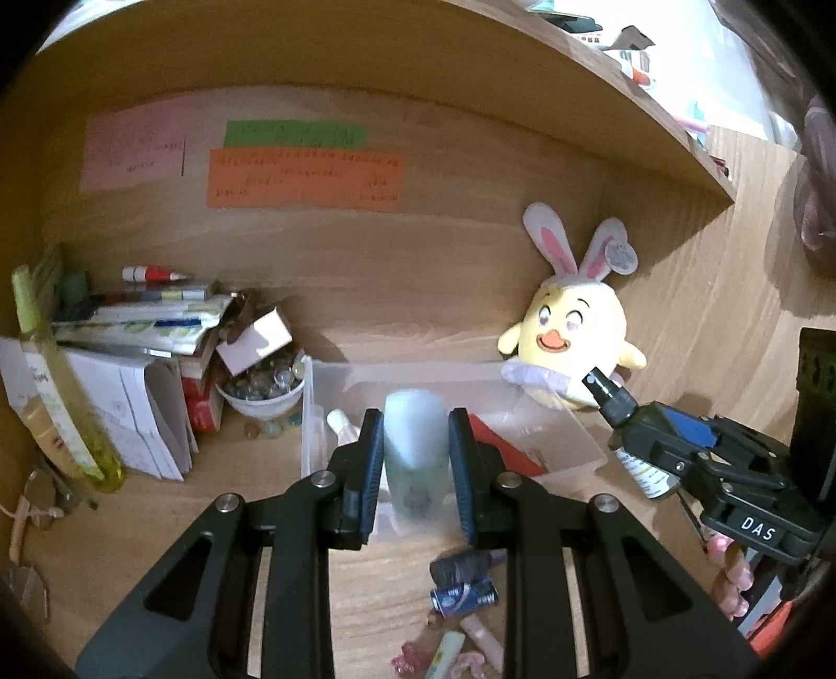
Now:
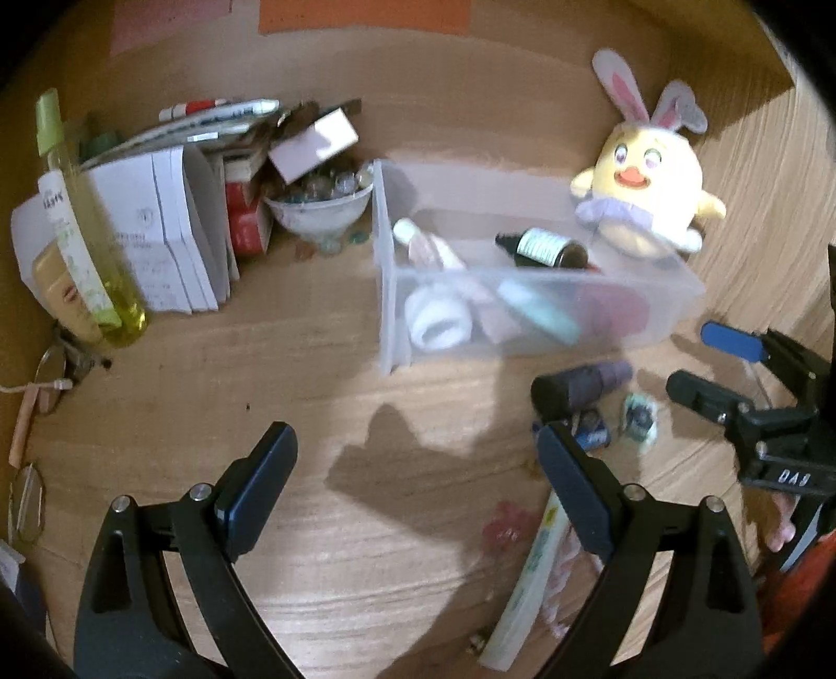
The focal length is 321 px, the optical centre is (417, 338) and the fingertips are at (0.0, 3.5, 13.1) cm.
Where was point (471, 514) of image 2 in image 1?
[380, 653]
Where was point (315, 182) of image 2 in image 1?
[256, 379]
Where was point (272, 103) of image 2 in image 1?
[214, 312]
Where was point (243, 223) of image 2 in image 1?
[199, 408]
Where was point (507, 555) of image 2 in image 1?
out of view
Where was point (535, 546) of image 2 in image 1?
[425, 675]
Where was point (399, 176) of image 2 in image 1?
[328, 374]
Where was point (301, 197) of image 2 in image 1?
[246, 391]
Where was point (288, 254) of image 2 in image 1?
[238, 430]
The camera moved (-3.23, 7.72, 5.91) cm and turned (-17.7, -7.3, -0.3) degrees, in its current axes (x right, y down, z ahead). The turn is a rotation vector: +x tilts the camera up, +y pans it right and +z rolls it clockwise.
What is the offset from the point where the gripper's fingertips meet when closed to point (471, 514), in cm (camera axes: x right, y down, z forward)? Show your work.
Same point in image 1: (380, 653)
Lens distortion: too large to triangulate
Depth ~ 14.2 cm
Right of the camera ~ 2.7 cm
Down from the camera ~ 8.8 cm
From the fingertips = (right, down, depth) - fingertips = (2.7, 8.8, 14.2) - (0.0, 3.5, 13.1) = (2.7, 5.3, 1.1) cm
Between the fingers? no
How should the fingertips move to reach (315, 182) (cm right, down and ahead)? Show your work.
Same point in image 1: (256, 379)
Lens distortion: too large to triangulate
Depth ~ 23.4 cm
Right of the camera ~ -8.5 cm
Down from the camera ~ -12.9 cm
From the fingertips = (right, down, depth) - fingertips = (-8.5, -12.9, 23.4) - (0.0, 3.5, 13.1) = (-8.5, -16.4, 10.3) cm
Between the fingers? no
